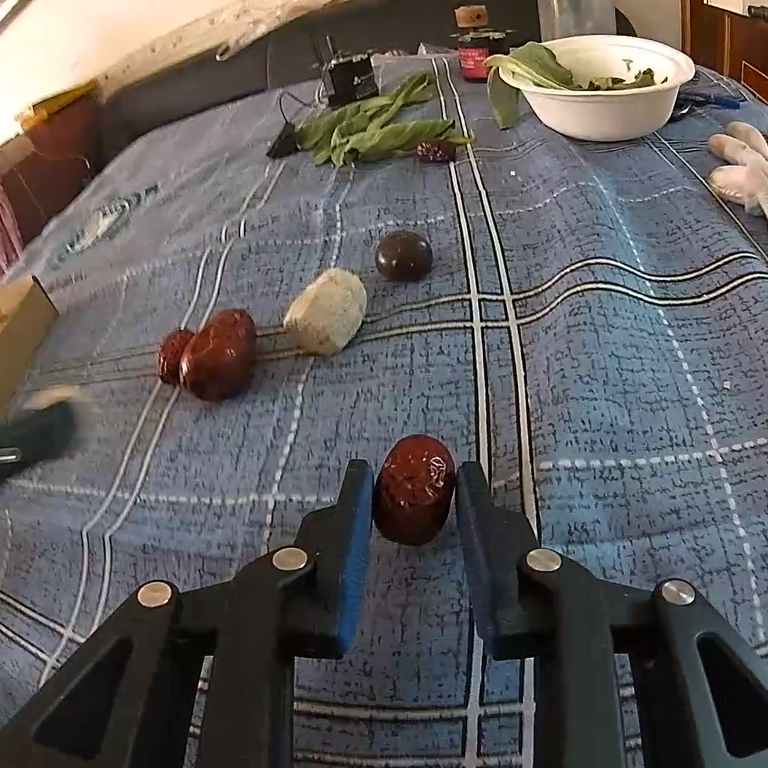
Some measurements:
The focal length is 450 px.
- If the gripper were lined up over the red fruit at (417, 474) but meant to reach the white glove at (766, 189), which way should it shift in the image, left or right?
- right
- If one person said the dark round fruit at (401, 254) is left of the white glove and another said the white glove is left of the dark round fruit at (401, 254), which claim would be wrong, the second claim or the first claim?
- the second claim
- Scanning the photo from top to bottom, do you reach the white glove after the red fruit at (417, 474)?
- no
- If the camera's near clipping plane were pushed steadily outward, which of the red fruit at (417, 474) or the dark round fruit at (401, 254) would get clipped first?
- the red fruit
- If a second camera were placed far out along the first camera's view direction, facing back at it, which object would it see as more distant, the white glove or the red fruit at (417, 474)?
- the red fruit
